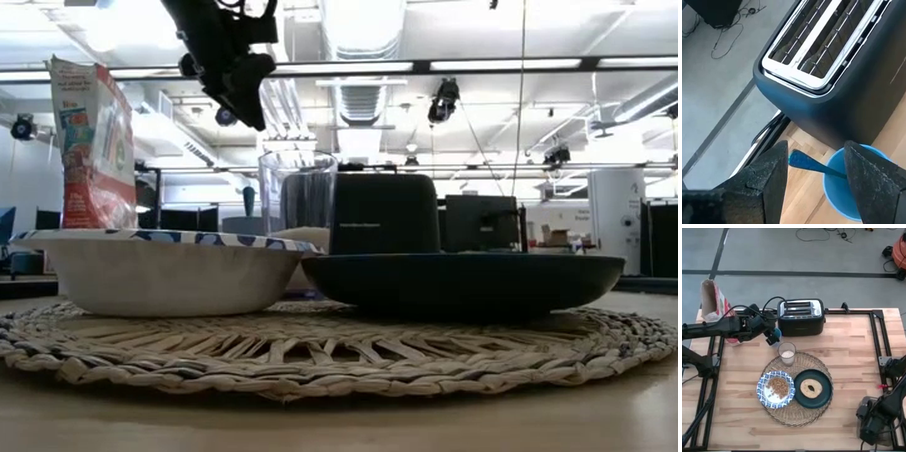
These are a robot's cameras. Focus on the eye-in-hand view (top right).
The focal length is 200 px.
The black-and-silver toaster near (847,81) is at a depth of 184 millimeters.
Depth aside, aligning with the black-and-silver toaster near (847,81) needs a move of 34 millimeters right and 21 millimeters up.
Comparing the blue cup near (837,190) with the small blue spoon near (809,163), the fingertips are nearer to the small blue spoon.
